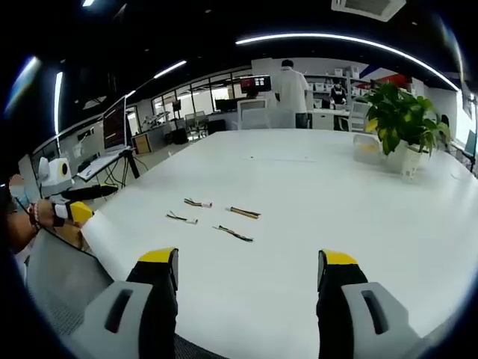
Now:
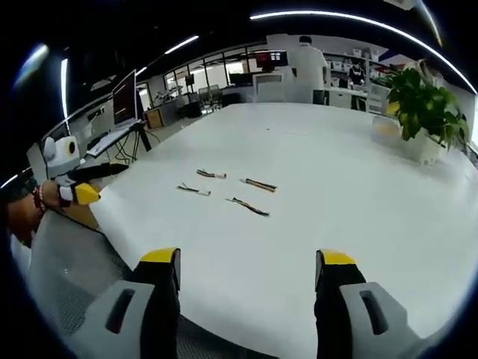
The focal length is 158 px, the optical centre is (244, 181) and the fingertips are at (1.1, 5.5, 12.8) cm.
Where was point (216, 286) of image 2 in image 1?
[209, 308]
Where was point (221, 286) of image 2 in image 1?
[213, 308]
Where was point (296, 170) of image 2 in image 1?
[278, 195]
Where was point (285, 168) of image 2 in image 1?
[268, 195]
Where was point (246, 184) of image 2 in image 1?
[231, 212]
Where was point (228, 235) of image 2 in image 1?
[216, 261]
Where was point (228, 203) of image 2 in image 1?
[215, 231]
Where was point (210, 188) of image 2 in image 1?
[198, 216]
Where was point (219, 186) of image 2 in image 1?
[206, 215]
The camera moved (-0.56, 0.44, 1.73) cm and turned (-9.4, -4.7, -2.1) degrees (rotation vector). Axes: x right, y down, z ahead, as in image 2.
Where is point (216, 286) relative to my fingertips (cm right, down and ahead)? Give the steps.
In image 1: (209, 308)
Lens distortion: too large to triangulate
Depth ≈ 17.0 cm
Right of the camera ≈ -3.6 cm
Down from the camera ≈ 13.7 cm
Offset = (right, down, depth) − fingertips = (-3.6, 13.7, 17.0) − (1.1, 5.5, 12.8) = (-4.7, 8.2, 4.2) cm
Between the fingers? no
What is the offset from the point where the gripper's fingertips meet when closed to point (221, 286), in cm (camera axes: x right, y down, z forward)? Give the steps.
In image 1: (213, 308)
Lens distortion: too large to triangulate
Depth ≈ 17.0 cm
Right of the camera ≈ -3.0 cm
Down from the camera ≈ 13.7 cm
Offset = (right, down, depth) − fingertips = (-3.0, 13.7, 17.0) − (1.1, 5.5, 12.8) = (-4.1, 8.2, 4.2) cm
Between the fingers? no
